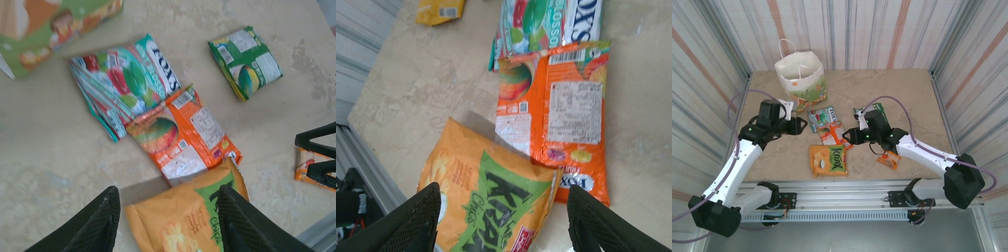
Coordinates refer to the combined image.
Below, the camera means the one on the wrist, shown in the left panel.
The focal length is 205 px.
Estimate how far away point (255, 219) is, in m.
0.07
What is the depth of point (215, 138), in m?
0.32
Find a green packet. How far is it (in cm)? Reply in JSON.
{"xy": [245, 63], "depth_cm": 39.2}
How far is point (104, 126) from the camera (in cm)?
28.1
